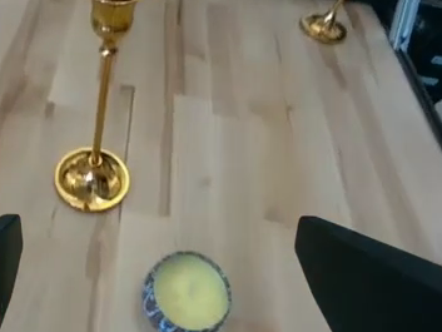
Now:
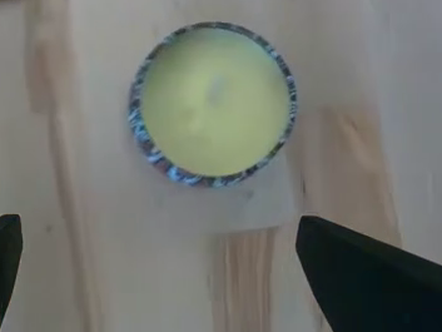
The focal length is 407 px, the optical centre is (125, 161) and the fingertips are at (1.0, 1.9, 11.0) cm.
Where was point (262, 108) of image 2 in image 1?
[213, 302]
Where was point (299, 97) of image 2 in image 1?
[233, 300]
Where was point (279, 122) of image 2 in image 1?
[222, 310]
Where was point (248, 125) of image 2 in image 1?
[206, 309]
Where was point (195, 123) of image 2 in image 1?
[179, 302]
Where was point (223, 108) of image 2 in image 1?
[194, 298]
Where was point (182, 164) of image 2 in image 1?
[169, 317]
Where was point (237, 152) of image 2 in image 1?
[198, 322]
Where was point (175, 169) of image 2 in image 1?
[164, 320]
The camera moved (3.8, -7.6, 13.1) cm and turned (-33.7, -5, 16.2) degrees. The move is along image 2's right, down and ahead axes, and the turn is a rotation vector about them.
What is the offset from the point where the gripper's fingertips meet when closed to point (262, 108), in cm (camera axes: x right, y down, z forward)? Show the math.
Match in image 1: (213, 302)
Lens distortion: small
With the camera's turn undone = (213, 302) rotated by (33.7, 5, -16.2) degrees = (253, 22)
Parallax in y = 22 - 108 = -86 px
Pixels from centre = 22 - 161 = -139 px
Depth = (focal length * move down - pixels from centre * move ahead) / parallax = (407 * (-7.6) - (-139) * 13.1) / (-86) = (-3093.2 - (-1820.9)) / (-86) = -1272.3 / (-86) = 14.8 cm
Right of the camera = (x - centre x) * depth / focal length = (262 - 125) * 14.8 / 407 = 5.0 cm
Down from the camera = (y - centre y) * depth / focal length = (108 - 161) * 14.8 / 407 = -1.9 cm
From the fingertips = (right, down, depth) - fingertips = (5.0, -1.9, 14.8) - (1.0, 1.9, 11.0) = (4.0, -3.8, 3.8) cm
Is that point where the fingertips would close? no
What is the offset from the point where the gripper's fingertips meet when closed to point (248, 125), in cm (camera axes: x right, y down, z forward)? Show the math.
Match in image 1: (206, 309)
Lens distortion: small
With the camera's turn undone = (206, 309) rotated by (33.7, 5, -16.2) degrees = (246, 31)
Parallax in y = 31 - 125 = -94 px
Pixels from centre = 31 - 161 = -130 px
Depth = (focal length * move down - pixels from centre * move ahead) / parallax = (407 * (-7.6) - (-130) * 13.1) / (-94) = (-3093.2 - (-1703)) / (-94) = -1390.2 / (-94) = 14.8 cm
Right of the camera = (x - centre x) * depth / focal length = (248 - 125) * 14.8 / 407 = 4.5 cm
Down from the camera = (y - centre y) * depth / focal length = (125 - 161) * 14.8 / 407 = -1.3 cm
From the fingertips = (right, down, depth) - fingertips = (4.5, -1.3, 14.8) - (1.0, 1.9, 11.0) = (3.5, -3.2, 3.8) cm
Is that point where the fingertips would close? no
